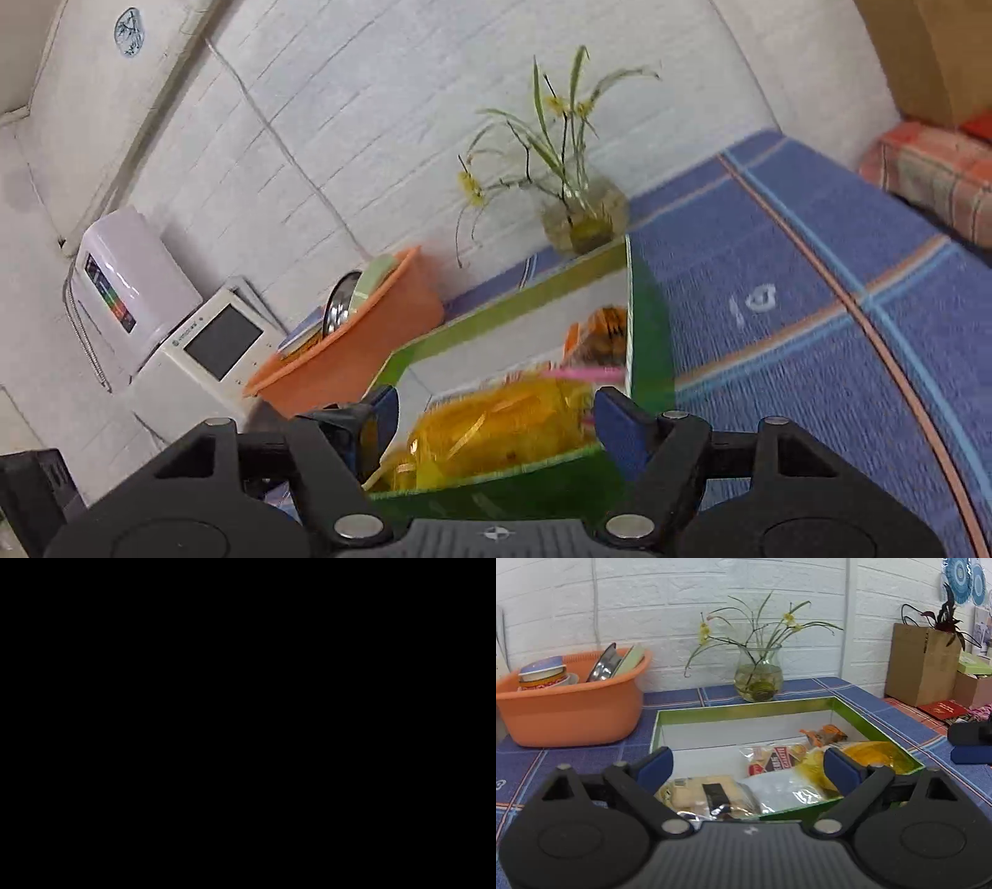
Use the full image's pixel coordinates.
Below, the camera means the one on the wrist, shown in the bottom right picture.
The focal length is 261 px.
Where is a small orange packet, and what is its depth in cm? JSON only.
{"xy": [825, 734], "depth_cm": 34.1}
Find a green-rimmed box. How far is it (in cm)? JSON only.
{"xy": [745, 707], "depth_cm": 36.4}
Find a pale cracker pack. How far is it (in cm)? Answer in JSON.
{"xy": [706, 796], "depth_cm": 18.6}
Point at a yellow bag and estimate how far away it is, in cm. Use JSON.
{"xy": [863, 752], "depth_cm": 21.2}
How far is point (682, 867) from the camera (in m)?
0.044
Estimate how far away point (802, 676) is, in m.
0.704
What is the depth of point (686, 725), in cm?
35.1
